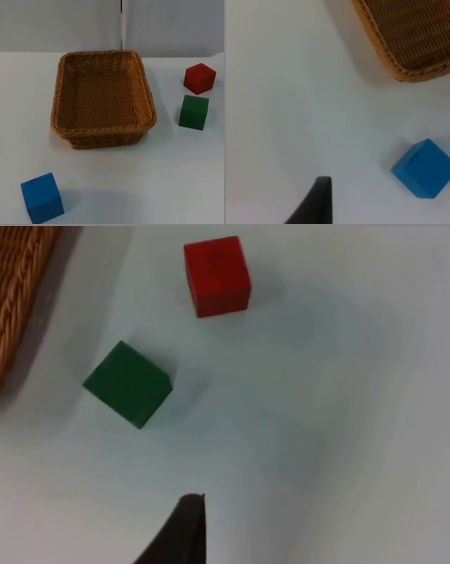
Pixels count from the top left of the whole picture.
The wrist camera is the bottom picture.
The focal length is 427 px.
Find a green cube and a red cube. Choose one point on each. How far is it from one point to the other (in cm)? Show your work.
Green cube: at (128, 384), depth ≈ 34.5 cm
Red cube: at (217, 275), depth ≈ 36.6 cm
Offset across the image ≈ 11.8 cm
Depth offset = 36.6 - 34.5 = 2.1 cm
Straight-line distance = √(offset across the image² + depth offset²) = √(11.8² + 2.1²) = 12.0 cm
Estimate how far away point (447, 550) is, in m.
0.375
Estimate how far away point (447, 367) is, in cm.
41.1
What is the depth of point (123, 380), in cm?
34.5
